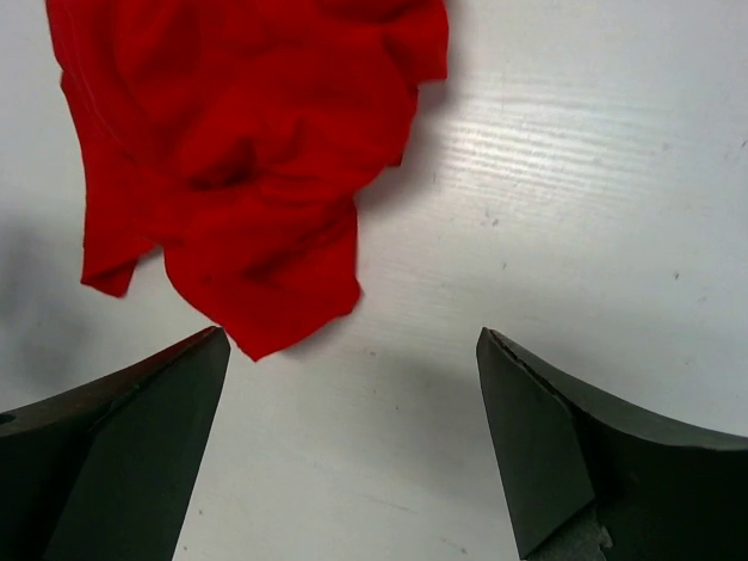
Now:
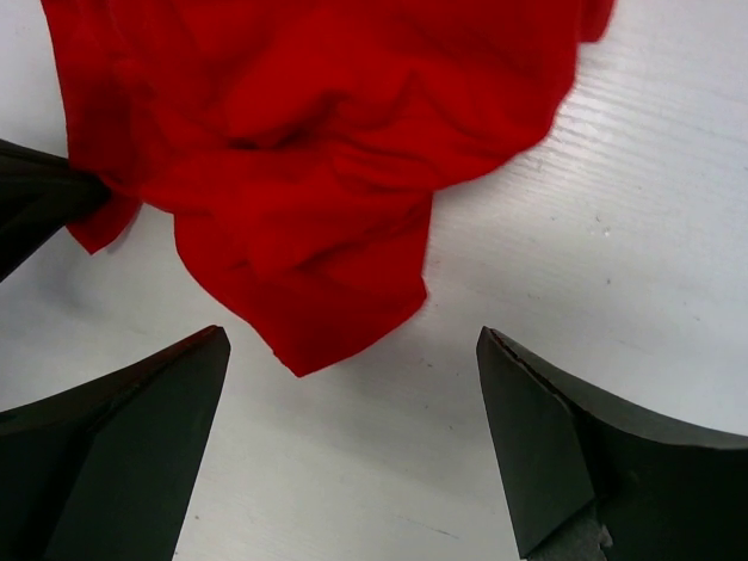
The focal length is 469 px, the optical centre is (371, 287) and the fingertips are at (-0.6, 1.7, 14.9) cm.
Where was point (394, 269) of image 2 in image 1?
[331, 272]
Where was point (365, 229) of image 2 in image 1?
[292, 238]
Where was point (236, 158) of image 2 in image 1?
[197, 196]
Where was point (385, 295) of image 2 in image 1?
[326, 294]
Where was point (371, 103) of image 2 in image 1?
[277, 143]
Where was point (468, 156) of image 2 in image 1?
[349, 172]
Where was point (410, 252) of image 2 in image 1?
[343, 258]
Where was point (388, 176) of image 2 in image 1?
[299, 194]
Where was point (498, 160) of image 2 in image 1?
[372, 173]
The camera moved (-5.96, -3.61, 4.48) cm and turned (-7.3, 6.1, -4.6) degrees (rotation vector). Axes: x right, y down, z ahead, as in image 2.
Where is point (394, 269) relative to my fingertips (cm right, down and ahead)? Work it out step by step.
Same point in image 1: (331, 272)
Lens distortion: small
Without the rotation = (331, 272) rotated by (7.3, -6.1, 4.6) degrees = (283, 206)
Shift in x = 283 - 394 = -111 px
Pixels from centre = 283 - 371 = -88 px
Depth = (focal length * move right - pixels from centre * move ahead) / shift = (469 * (-5.96) - (-88) * 4.48) / (-111) = (-2795.24 - (-394.24)) / (-111) = -2401 / (-111) = 21.6 cm
Right of the camera = (x - centre x) * depth / focal length = (394 - 371) * 21.6 / 469 = 1.1 cm
Down from the camera = (y - centre y) * depth / focal length = (269 - 287) * 21.6 / 469 = -0.8 cm
Offset = (right, down, depth) - fingertips = (1.1, -0.8, 21.6) - (-0.6, 1.7, 14.9) = (1.7, -2.5, 6.7) cm
Is that point where the fingertips would close? no
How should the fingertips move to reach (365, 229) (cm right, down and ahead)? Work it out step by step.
Same point in image 1: (292, 238)
Lens distortion: small
Without the rotation = (292, 238) rotated by (7.3, -6.1, 4.6) degrees = (244, 166)
Shift in x = 244 - 365 = -121 px
Pixels from centre = 244 - 371 = -127 px
Depth = (focal length * move right - pixels from centre * move ahead) / shift = (469 * (-5.96) - (-127) * 4.48) / (-121) = (-2795.24 - (-568.96)) / (-121) = -2226.28 / (-121) = 18.4 cm
Right of the camera = (x - centre x) * depth / focal length = (365 - 371) * 18.4 / 469 = -0.2 cm
Down from the camera = (y - centre y) * depth / focal length = (229 - 287) * 18.4 / 469 = -2.3 cm
Offset = (right, down, depth) - fingertips = (-0.2, -2.3, 18.4) - (-0.6, 1.7, 14.9) = (0.4, -4.0, 3.5) cm
Is that point where the fingertips would close? no
